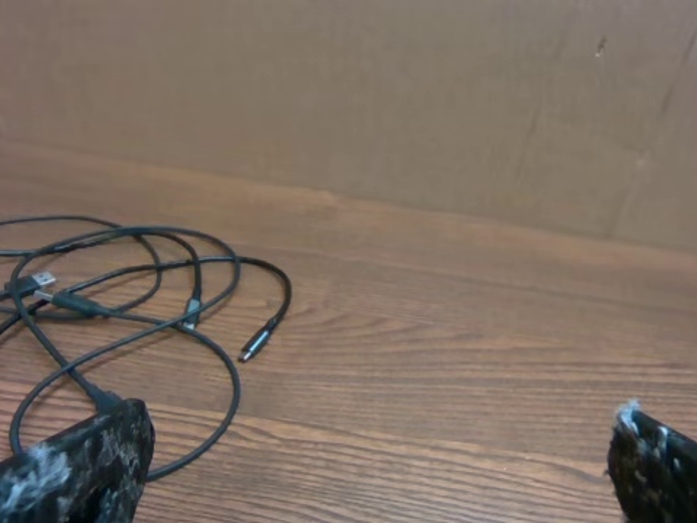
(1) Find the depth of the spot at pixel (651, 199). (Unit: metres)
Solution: 0.582 m
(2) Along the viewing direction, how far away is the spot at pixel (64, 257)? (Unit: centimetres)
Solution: 42.7 cm
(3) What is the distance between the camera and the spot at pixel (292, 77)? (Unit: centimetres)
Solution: 56.5 cm
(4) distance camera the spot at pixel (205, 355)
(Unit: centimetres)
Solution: 34.3 cm
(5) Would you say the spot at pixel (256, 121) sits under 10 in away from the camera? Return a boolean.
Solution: false
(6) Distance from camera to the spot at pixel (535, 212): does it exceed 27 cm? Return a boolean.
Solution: true
